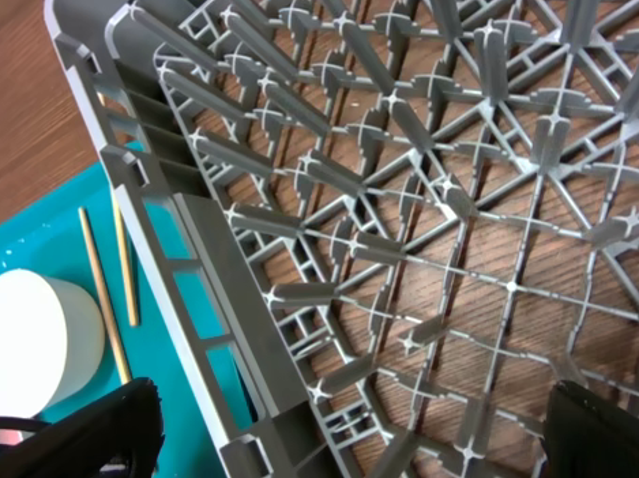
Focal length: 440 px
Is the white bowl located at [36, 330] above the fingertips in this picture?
Yes.
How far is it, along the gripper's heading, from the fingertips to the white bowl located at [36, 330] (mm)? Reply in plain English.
Along the gripper's pointing direction, the white bowl located at [36, 330] lies ahead of the fingertips by 214 mm.
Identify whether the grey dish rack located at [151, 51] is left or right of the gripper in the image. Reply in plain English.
Relative to the gripper, the grey dish rack located at [151, 51] is on the left.
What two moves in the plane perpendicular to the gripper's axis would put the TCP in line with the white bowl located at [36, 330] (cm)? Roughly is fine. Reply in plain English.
To line the gripper up with the white bowl located at [36, 330] in its own frame, it should move 25 cm left and 14 cm down.
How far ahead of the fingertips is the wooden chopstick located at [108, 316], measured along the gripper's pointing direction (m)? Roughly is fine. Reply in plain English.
The along-axis distance from the fingertips to the wooden chopstick located at [108, 316] works out to 0.24 m.
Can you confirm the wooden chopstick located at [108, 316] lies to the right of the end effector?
No
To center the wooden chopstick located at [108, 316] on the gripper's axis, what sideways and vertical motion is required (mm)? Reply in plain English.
In gripper coordinates, pointing the fingers straight at the wooden chopstick located at [108, 316] calls for a shift of 210 mm left and 143 mm down.
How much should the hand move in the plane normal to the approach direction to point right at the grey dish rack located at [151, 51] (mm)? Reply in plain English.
The in-plane displacement from the gripper axis to the grey dish rack located at [151, 51] amounts to 166 mm left and 64 mm up.
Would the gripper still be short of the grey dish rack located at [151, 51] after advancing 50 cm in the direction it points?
No
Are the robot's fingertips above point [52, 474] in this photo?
Yes.
